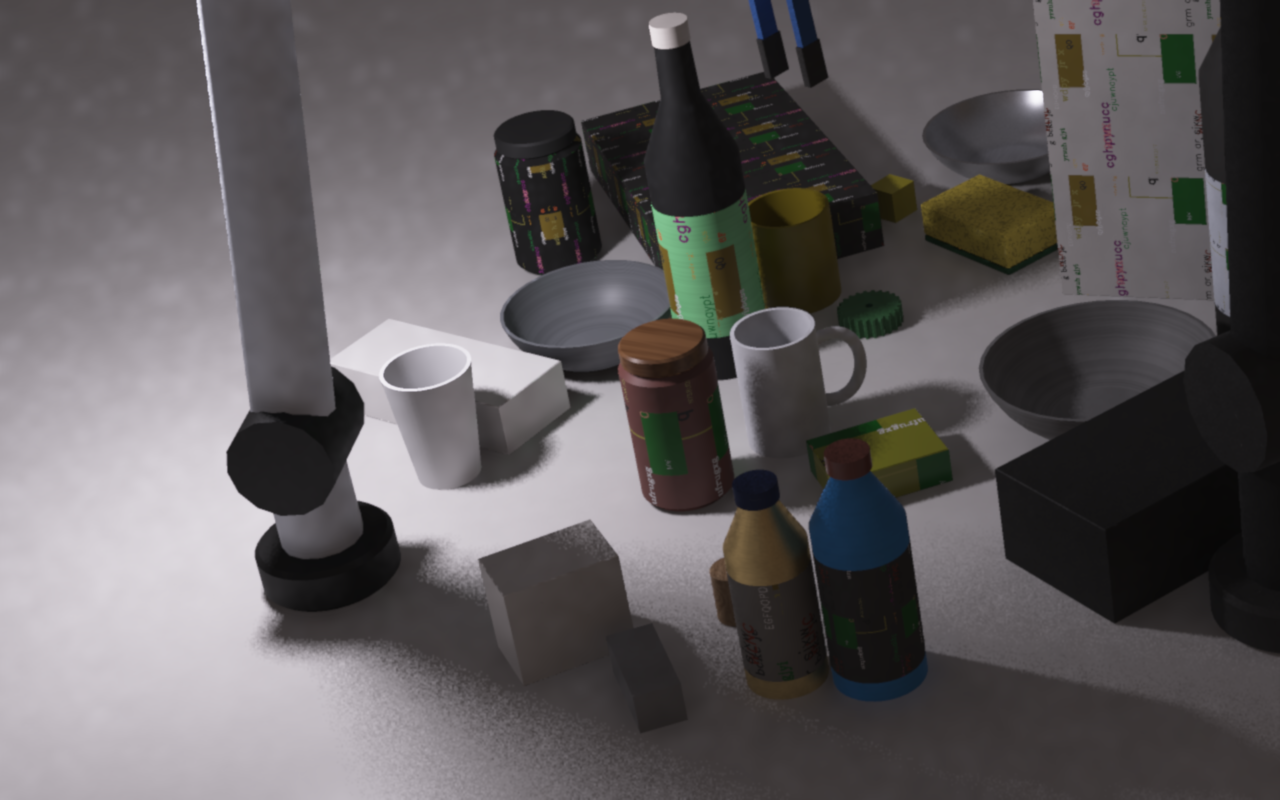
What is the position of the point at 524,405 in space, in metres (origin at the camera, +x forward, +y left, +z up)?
(2.198, 0.092, -0.004)

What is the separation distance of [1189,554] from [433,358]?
0.627 m

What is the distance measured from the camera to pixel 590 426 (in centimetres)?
221.4

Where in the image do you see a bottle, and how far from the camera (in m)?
[773, 592], 1.812 m

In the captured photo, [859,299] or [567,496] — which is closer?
[567,496]

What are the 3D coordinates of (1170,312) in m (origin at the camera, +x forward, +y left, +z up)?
(2.117, -0.407, 0.067)

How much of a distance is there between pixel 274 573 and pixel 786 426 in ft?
1.323

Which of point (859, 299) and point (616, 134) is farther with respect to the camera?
point (616, 134)

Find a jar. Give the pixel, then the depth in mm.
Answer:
(675, 415), 2032 mm

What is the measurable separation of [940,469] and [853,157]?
586 mm

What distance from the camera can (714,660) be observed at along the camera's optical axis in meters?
1.908

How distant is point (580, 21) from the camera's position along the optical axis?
296.5 centimetres

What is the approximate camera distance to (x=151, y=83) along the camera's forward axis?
3018 millimetres

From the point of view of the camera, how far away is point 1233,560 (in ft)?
6.059

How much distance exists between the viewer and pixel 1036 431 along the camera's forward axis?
203.8 cm

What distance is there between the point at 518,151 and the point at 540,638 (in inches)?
24.40

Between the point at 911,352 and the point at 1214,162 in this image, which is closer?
the point at 1214,162

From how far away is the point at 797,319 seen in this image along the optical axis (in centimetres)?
212.3

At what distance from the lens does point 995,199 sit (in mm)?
2359
